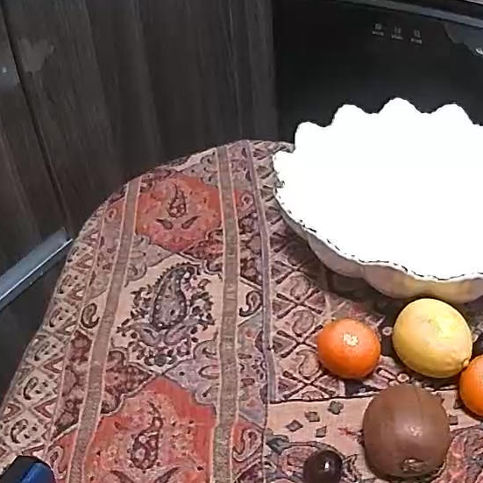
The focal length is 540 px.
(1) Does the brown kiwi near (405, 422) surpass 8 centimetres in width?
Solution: No.
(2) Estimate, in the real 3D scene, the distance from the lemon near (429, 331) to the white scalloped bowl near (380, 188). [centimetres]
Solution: 22.8 centimetres.
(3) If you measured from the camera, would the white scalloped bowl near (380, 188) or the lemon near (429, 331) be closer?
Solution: The lemon.
